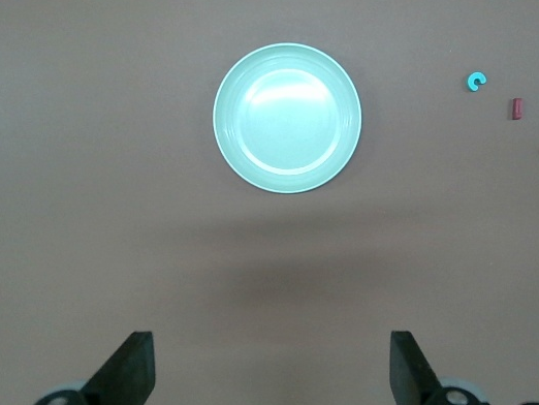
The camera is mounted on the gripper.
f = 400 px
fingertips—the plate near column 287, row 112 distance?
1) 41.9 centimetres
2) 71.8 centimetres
1
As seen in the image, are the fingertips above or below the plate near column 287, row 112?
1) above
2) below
2
